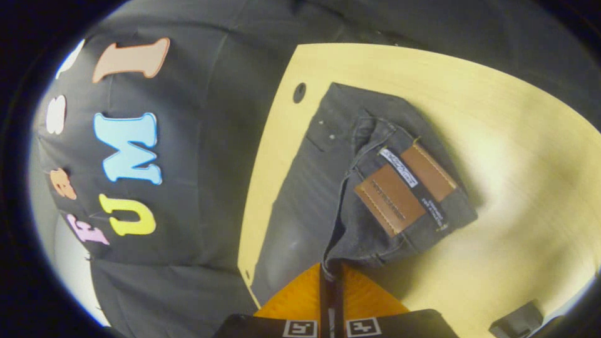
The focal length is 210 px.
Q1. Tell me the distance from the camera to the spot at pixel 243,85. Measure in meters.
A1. 0.660 m

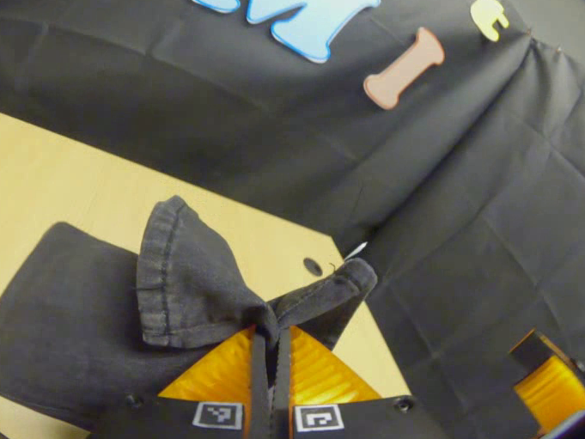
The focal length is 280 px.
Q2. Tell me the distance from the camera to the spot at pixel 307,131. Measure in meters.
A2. 0.658 m

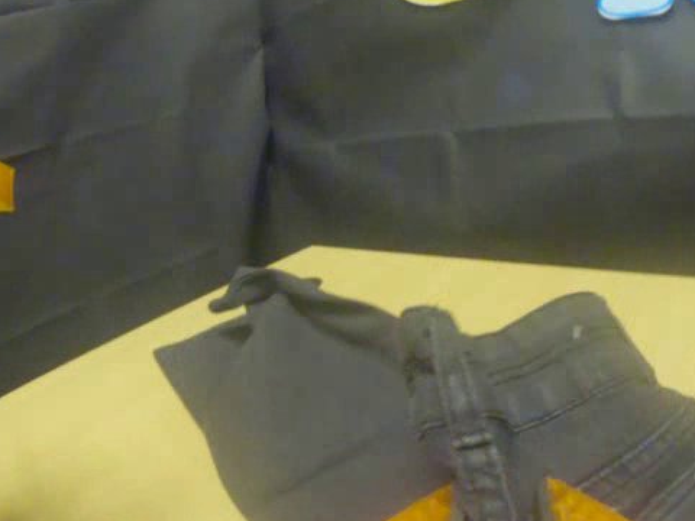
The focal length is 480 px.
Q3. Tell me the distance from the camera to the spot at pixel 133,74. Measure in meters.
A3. 1.020 m

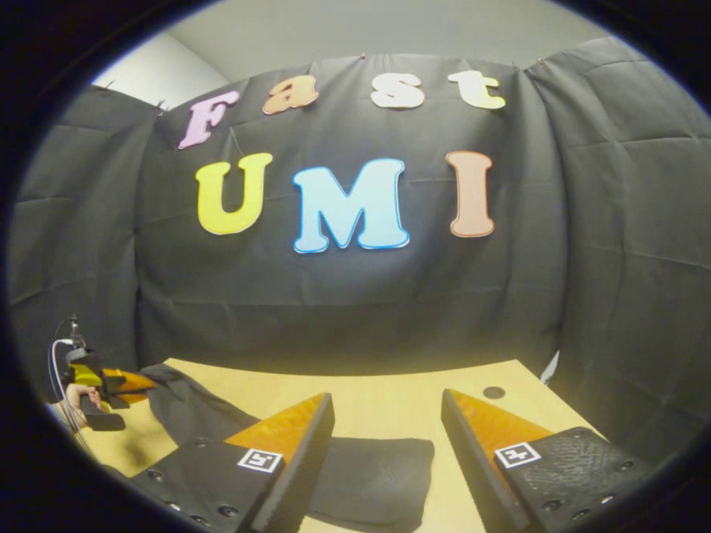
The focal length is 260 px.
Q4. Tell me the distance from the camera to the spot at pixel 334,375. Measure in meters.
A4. 0.772 m

